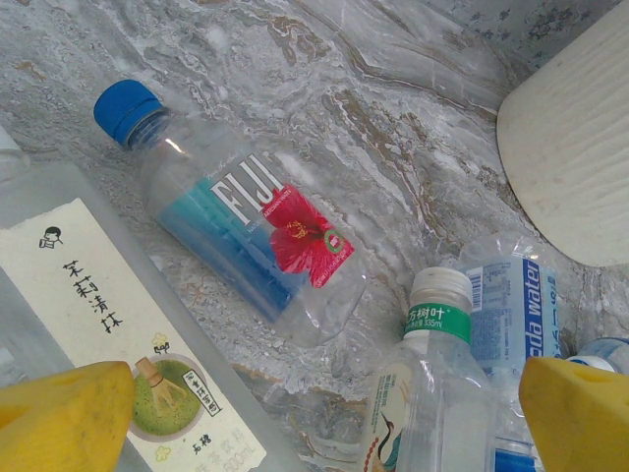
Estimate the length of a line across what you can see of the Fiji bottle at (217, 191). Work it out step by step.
Actual size ≈ 16.1 cm
Opposite edges: (107, 90), (350, 313)
Apparent size = √((350 − 107)² + (313 − 90)²) = 330 px
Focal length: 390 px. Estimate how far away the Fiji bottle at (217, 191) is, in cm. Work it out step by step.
Distance from the camera = focal length × actual size / apparent size = 390 × 16.1 / 330 = 19.0 cm
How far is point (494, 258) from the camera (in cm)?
27.3
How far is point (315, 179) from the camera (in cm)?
27.4
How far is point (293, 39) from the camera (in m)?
0.308
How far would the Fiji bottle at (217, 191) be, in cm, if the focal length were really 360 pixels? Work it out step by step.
Distance from the camera = focal length × actual size / apparent size = 360 × 16.1 / 330 = 17.6 cm
